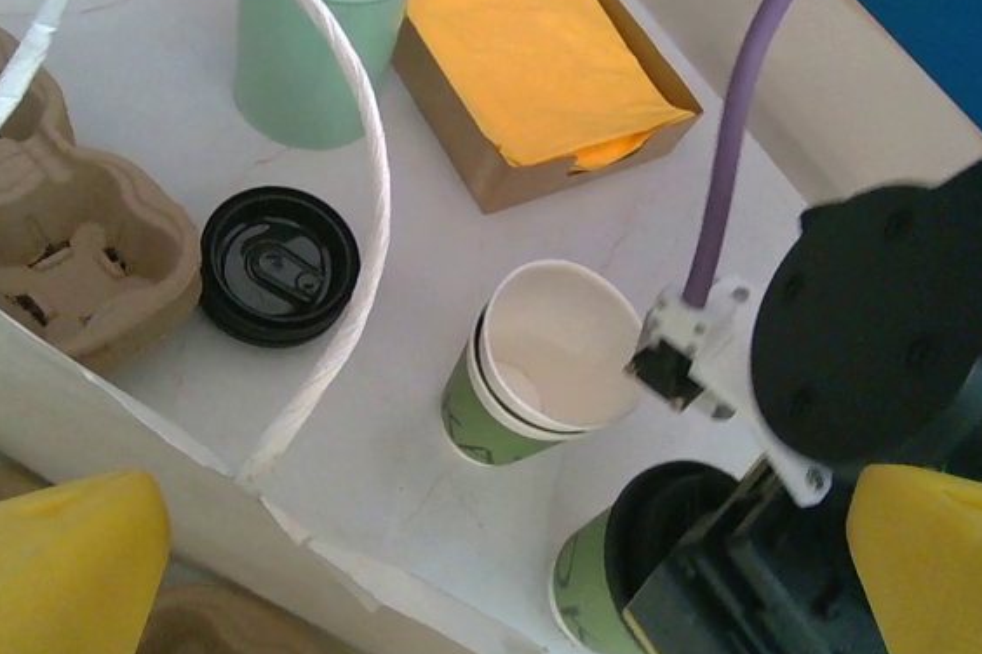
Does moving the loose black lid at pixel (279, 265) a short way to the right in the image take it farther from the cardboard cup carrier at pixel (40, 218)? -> yes
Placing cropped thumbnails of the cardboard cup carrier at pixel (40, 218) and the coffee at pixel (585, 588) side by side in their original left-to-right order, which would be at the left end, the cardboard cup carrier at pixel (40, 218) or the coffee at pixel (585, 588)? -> the cardboard cup carrier
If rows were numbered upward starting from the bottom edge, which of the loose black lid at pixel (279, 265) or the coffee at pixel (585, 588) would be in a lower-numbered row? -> the coffee
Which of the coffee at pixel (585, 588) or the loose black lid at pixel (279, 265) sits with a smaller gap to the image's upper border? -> the loose black lid
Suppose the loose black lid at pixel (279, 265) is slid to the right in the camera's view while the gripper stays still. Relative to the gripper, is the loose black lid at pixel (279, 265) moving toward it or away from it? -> toward it
